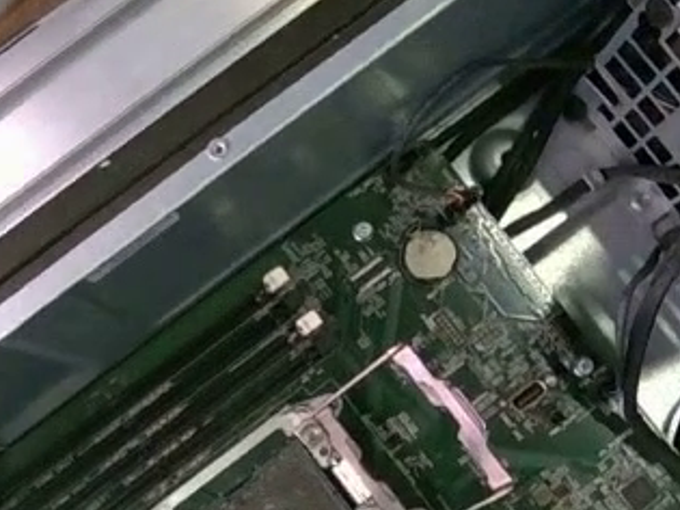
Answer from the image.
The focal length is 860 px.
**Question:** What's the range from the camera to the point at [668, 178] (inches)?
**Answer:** 13.4 inches

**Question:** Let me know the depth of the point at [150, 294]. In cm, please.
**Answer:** 28.5 centimeters

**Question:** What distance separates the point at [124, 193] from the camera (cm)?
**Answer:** 19.0 centimeters

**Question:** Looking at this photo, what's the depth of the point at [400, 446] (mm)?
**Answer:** 328 millimeters

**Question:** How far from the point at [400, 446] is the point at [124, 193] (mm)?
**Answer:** 178 millimeters

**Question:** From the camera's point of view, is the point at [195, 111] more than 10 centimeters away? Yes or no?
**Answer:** yes

